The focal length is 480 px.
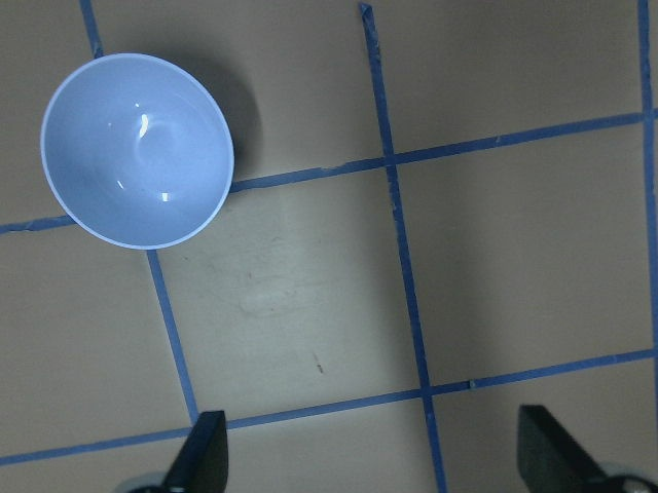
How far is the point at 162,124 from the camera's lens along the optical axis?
0.422 m

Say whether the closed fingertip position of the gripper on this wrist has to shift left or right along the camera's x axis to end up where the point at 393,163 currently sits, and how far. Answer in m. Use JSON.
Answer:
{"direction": "right", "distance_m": 0.045}

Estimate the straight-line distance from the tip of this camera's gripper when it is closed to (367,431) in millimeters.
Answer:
364

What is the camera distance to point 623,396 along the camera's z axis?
0.493 meters

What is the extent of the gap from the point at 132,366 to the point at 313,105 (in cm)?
31.3

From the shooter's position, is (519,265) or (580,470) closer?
(580,470)

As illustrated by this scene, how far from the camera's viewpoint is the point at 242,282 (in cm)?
46.4

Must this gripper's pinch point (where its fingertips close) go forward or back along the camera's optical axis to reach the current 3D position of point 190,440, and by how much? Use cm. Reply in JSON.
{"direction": "back", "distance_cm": 3.4}

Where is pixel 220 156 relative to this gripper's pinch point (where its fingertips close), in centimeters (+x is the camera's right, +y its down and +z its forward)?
(-10.6, -13.5, 24.3)

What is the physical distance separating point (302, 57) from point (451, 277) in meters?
0.248

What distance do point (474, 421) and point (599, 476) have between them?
1.367ft

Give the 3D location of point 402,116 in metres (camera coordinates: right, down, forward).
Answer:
(0.064, -0.120, 0.433)

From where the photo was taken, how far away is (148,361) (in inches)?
18.85

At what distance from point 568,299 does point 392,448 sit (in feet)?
0.773

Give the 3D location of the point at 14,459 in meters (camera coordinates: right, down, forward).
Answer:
(-0.334, 0.223, 0.499)

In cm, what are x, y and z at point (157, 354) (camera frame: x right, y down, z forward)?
(-17.4, 10.7, 47.8)

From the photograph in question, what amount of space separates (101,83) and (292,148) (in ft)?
0.534

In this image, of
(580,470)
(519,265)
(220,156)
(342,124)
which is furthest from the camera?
(519,265)

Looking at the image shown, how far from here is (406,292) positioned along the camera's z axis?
46.7cm

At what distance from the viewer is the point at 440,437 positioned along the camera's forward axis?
1.642 feet

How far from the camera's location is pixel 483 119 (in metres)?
0.435

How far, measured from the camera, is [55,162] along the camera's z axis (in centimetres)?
37.6

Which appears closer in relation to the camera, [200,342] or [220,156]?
[220,156]

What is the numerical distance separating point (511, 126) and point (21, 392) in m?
0.548

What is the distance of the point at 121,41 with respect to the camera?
417mm

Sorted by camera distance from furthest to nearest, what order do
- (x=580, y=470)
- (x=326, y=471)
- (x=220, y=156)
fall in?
(x=326, y=471) > (x=220, y=156) > (x=580, y=470)
